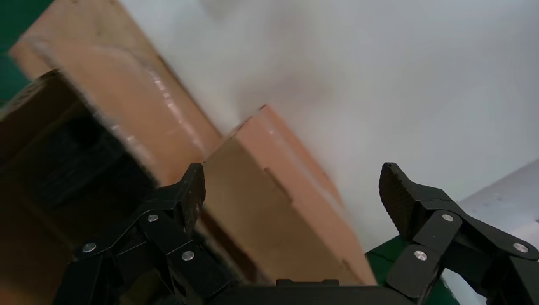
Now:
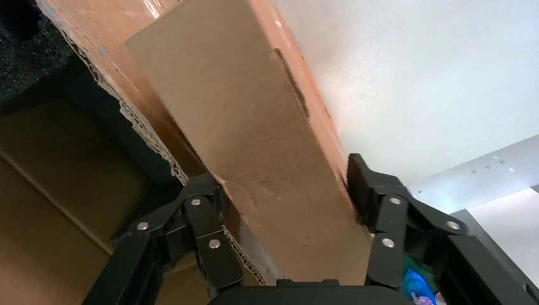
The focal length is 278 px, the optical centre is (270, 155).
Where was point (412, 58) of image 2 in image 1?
[382, 129]
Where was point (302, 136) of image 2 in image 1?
[289, 214]
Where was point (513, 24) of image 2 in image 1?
[454, 98]
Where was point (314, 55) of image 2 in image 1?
[304, 134]
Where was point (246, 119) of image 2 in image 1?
[255, 207]
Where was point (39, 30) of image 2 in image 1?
[97, 141]
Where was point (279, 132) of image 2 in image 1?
[275, 213]
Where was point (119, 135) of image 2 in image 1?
hidden
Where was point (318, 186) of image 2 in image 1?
[304, 244]
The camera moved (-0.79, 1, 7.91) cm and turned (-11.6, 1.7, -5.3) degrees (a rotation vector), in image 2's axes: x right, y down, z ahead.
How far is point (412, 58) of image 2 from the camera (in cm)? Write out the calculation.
Same point in image 1: (382, 129)
Lens distortion: small
Corrected for the turn = (382, 129) rotated by (11.6, -1.7, 5.3) degrees = (381, 82)
Parallax in x = 381 − 412 = -31 px
Pixels from centre = 381 − 270 = 111 px
Depth = (focal length × move right − pixels from centre × move ahead) / parallax = (278 × (-0.79) − 111 × 7.91) / (-31) = (-219.62 − 878.01) / (-31) = -1097.63 / (-31) = 35.4 cm
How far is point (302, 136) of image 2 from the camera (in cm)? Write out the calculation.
Same point in image 1: (289, 214)
Lens distortion: small
Corrected for the turn = (289, 214) rotated by (11.6, -1.7, 5.3) degrees = (278, 158)
Parallax in x = 278 − 302 = -24 px
Pixels from centre = 278 − 270 = 8 px
Depth = (focal length × move right − pixels from centre × move ahead) / parallax = (278 × (-0.79) − 8 × 7.91) / (-24) = (-219.62 − 63.28) / (-24) = -282.9 / (-24) = 11.8 cm
